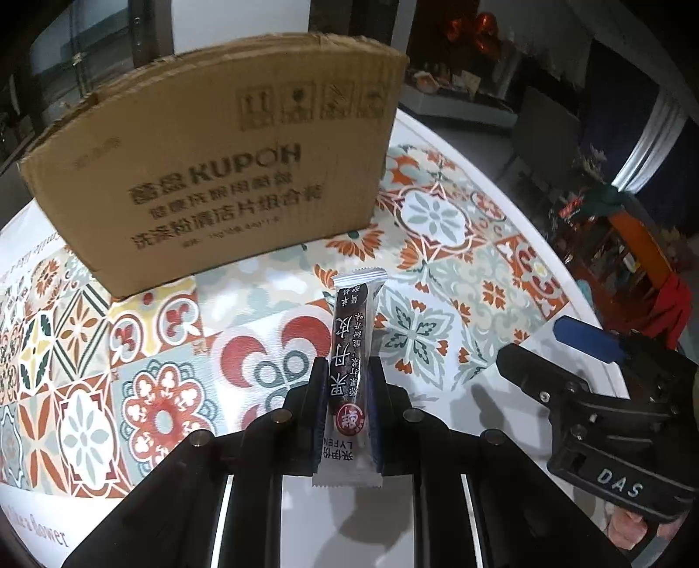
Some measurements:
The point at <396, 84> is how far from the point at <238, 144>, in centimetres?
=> 9.4
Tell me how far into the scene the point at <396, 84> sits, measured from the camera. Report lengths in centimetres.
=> 11.5
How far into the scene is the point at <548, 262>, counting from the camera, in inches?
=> 9.6
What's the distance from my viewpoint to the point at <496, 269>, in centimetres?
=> 22.6
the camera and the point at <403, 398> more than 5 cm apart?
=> yes
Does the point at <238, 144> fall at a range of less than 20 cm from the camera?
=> yes
